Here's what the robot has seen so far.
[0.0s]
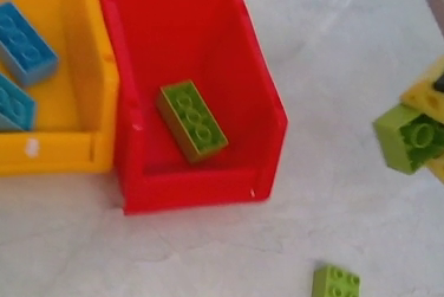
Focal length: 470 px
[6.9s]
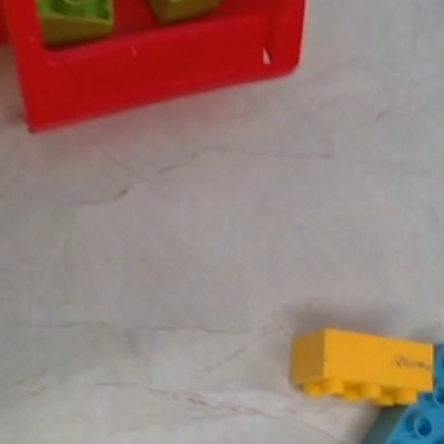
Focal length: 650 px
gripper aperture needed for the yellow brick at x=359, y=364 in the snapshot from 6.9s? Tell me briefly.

Maybe 1.1in.

